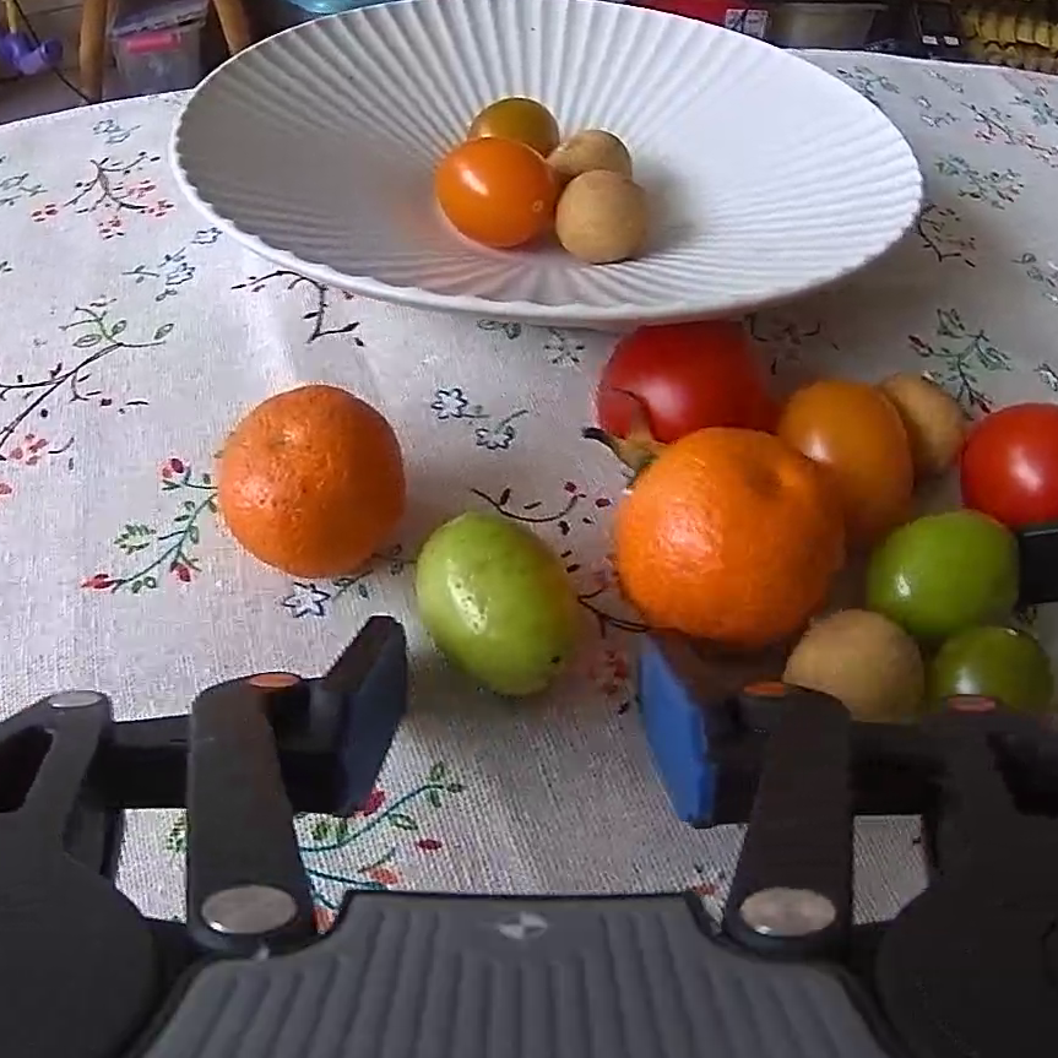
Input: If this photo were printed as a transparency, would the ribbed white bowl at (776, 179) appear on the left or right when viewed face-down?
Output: left
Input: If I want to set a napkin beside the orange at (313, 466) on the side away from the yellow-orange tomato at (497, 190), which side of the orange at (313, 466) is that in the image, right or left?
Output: left
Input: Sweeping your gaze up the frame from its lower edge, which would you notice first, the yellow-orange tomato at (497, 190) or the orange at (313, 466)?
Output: the orange
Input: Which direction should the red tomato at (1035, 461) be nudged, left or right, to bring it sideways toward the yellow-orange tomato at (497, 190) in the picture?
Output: left
